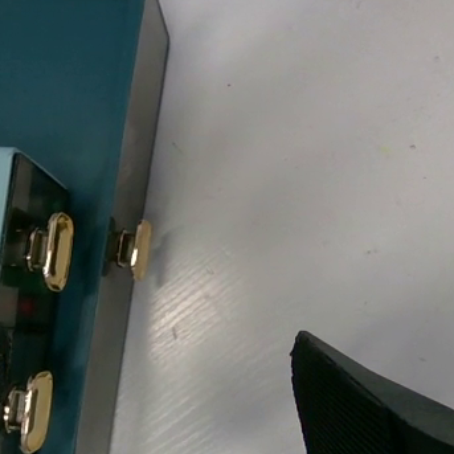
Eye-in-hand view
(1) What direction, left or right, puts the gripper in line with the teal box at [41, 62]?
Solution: left
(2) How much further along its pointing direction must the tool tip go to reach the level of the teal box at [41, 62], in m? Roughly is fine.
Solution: 0.22
